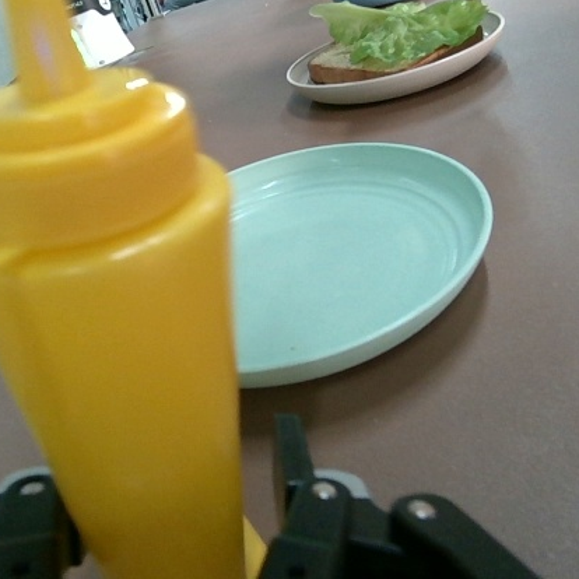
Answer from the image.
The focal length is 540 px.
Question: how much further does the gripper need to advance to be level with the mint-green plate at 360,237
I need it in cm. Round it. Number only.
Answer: 13

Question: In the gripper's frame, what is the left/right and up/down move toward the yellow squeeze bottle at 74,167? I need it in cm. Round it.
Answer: 1 left, 8 up

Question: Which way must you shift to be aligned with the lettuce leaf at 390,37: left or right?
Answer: right

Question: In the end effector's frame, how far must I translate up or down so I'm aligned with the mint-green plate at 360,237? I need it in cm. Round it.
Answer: 5 up

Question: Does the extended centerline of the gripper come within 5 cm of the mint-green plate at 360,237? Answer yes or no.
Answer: No

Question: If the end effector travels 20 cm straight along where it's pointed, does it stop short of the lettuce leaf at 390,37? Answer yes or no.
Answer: Yes

